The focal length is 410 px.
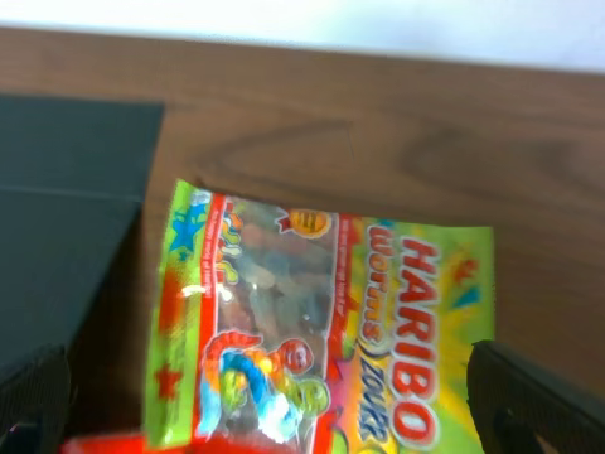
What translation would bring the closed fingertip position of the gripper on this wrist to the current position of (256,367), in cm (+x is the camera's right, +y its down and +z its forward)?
(-1.3, 3.5, 10.5)

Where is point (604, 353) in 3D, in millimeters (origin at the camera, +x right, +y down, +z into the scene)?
(166, 70, 243)

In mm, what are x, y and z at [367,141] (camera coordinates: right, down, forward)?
(43, -58, 285)

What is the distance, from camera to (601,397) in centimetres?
23.4

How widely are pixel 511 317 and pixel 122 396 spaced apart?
0.22 m

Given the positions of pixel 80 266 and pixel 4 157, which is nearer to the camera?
pixel 80 266

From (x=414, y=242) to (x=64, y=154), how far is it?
0.764 ft

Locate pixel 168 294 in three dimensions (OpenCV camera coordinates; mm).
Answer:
(-73, 37, 216)

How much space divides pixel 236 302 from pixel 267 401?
0.167 feet

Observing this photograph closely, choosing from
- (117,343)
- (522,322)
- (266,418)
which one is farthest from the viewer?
(522,322)

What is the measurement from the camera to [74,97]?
0.922 feet

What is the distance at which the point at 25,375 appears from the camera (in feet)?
0.25

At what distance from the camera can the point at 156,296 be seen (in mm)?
216

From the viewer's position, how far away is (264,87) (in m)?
0.30

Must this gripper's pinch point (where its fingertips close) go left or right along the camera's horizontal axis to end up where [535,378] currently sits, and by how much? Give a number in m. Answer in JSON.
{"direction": "right", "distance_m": 0.052}

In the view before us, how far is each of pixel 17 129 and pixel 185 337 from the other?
198mm

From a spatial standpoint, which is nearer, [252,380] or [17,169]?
[252,380]

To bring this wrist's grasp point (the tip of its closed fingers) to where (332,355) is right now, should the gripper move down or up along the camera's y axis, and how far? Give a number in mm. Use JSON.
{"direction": "down", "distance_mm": 30}

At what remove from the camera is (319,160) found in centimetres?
27.6

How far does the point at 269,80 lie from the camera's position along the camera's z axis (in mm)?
300

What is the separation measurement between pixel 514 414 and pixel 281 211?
0.575 feet

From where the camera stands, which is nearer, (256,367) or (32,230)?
(256,367)

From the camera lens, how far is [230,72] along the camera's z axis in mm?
300

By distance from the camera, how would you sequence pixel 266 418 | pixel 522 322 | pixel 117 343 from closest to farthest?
pixel 266 418 < pixel 117 343 < pixel 522 322

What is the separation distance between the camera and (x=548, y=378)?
7.8cm

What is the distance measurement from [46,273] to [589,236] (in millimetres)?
328

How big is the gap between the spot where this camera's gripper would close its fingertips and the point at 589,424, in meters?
0.06
